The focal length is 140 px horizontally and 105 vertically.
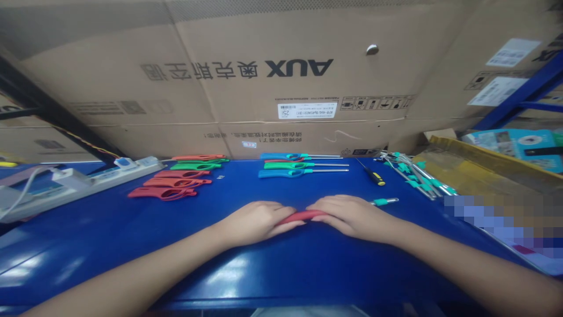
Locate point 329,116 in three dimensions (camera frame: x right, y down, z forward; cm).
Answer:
(11.2, -14.5, 36.5)

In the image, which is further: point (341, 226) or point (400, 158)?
point (400, 158)

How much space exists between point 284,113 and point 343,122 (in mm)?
162

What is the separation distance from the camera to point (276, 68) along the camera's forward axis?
28.4cm

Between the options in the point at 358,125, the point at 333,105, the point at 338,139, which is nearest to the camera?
the point at 333,105

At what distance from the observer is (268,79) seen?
300 millimetres

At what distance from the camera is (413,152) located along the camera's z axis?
50.7 centimetres

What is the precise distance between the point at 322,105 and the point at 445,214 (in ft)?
1.438

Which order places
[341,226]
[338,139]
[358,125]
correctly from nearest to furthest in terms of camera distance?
[341,226] < [358,125] < [338,139]

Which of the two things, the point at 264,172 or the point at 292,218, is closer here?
the point at 292,218

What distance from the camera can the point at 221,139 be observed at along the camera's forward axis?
0.428 metres

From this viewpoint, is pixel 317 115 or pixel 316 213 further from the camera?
pixel 317 115

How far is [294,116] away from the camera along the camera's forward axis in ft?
1.199

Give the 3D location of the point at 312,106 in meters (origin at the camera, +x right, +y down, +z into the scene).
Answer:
(0.065, -0.168, 0.345)

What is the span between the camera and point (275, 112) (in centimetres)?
35.9

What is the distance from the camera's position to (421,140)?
0.465 metres

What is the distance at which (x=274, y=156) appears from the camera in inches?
17.83

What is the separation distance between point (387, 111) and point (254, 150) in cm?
39.7

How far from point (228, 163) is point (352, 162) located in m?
0.409

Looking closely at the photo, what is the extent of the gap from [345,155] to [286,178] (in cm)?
23.6

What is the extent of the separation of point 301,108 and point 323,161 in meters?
0.234

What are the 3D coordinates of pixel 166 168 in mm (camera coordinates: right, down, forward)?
(-377, 44, 446)

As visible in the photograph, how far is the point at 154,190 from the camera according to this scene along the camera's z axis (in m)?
0.352
